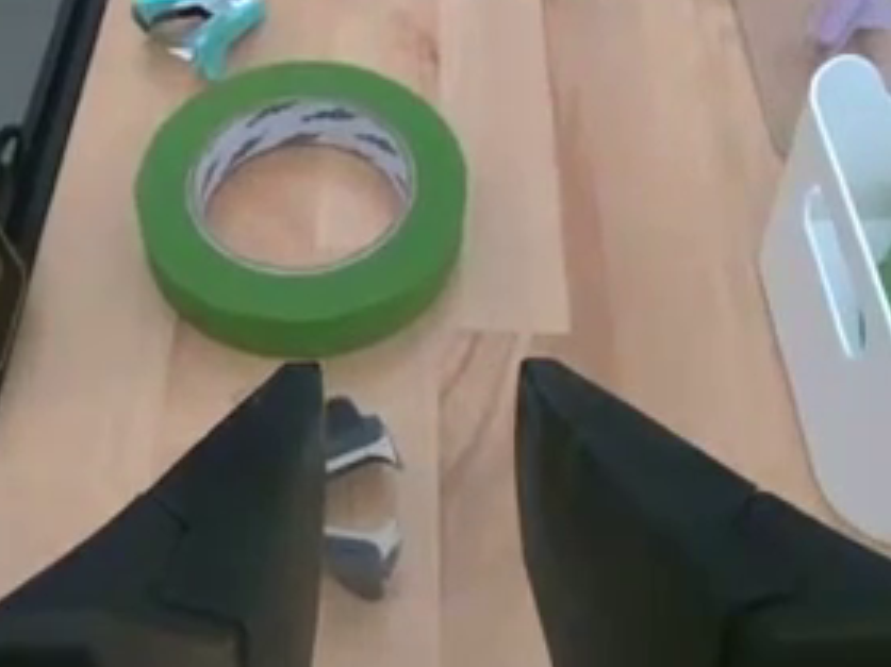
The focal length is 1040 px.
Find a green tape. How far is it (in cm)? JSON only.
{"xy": [304, 314], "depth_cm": 34.3}
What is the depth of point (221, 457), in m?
0.080
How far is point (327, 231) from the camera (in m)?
0.392
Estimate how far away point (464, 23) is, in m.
0.459
